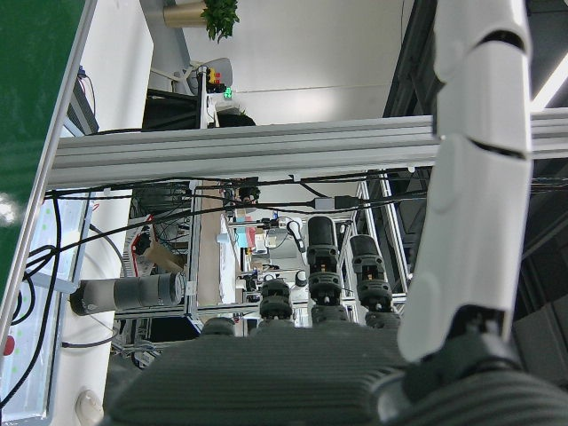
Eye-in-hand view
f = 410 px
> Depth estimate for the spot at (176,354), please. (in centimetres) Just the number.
8.7
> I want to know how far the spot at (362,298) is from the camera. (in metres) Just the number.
0.218
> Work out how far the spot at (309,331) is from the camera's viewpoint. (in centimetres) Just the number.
9.5
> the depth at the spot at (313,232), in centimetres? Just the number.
24.8
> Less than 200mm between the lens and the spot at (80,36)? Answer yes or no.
no
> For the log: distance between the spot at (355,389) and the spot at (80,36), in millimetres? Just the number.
456
